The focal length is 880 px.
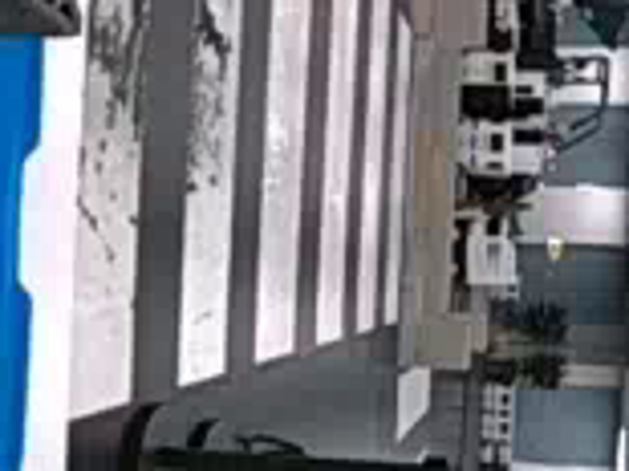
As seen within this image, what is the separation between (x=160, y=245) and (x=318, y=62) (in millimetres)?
1892

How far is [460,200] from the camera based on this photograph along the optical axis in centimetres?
969.9

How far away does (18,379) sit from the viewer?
1.720ft

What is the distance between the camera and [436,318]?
25.033 ft

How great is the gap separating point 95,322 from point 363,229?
10.657 feet

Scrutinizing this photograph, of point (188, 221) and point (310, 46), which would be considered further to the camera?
point (310, 46)

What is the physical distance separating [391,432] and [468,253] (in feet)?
10.678

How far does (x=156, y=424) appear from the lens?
261.4 cm

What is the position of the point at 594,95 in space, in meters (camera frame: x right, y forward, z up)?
(3.658, 11.260, 1.820)

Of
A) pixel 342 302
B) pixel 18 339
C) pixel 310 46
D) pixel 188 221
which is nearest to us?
pixel 18 339

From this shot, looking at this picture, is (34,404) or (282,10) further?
(282,10)

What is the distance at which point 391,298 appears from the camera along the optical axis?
6.521 m

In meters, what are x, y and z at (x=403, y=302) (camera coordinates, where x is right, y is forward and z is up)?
(0.746, 7.169, -0.557)

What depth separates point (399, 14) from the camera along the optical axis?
628.7 cm

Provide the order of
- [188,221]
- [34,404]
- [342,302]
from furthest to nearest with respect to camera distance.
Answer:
1. [342,302]
2. [188,221]
3. [34,404]

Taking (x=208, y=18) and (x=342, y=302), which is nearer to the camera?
(x=208, y=18)

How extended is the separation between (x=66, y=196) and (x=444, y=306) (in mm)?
7270

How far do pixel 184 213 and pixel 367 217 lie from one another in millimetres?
2777

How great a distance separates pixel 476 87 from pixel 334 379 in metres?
5.474

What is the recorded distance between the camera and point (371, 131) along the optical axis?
18.186 feet

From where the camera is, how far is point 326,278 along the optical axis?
4.553 m

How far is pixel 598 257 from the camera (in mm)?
11252

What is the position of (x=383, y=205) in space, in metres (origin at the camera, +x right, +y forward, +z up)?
(0.491, 6.089, 0.203)
